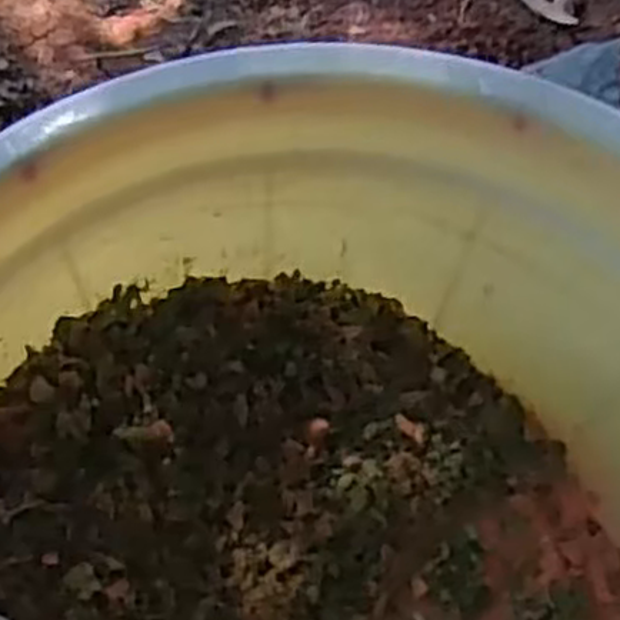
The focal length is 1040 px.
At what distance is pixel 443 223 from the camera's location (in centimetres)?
62.0

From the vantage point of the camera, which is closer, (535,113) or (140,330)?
(535,113)

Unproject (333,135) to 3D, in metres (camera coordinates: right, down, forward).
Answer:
(0.012, -0.096, 0.572)

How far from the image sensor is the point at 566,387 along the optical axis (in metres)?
0.679

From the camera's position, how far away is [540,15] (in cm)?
168.3

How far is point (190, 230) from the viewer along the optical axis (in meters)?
0.615

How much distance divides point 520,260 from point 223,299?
185 millimetres

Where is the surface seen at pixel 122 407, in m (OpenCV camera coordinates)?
(-0.112, 0.058, 0.612)

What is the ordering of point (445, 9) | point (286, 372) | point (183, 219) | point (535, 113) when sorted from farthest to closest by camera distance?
point (445, 9), point (286, 372), point (183, 219), point (535, 113)

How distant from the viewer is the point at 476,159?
572 mm

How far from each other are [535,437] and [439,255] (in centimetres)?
14.7

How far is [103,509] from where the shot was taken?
0.578 metres

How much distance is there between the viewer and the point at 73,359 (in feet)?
1.980

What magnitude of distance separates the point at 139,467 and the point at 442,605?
0.209m

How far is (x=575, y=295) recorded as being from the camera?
0.618 m

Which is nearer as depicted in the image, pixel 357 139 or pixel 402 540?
pixel 357 139

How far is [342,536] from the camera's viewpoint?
2.134 ft

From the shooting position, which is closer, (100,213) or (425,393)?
(100,213)

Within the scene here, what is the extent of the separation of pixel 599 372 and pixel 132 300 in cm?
28.6

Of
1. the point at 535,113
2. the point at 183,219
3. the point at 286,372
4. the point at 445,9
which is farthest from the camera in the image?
the point at 445,9

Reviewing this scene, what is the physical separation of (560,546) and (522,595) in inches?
1.65

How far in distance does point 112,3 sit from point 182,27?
143mm

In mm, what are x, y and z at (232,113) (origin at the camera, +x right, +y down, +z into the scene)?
(-41, -104, 549)
